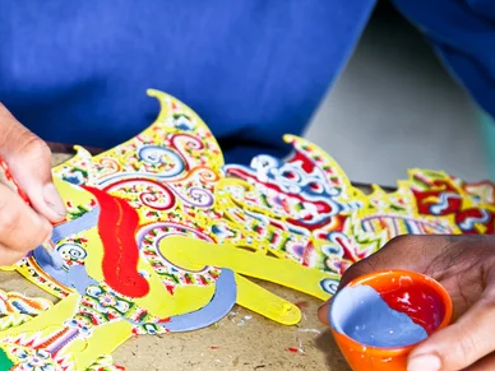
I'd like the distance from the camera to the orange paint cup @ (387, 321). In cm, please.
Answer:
Approximately 64.6 cm.
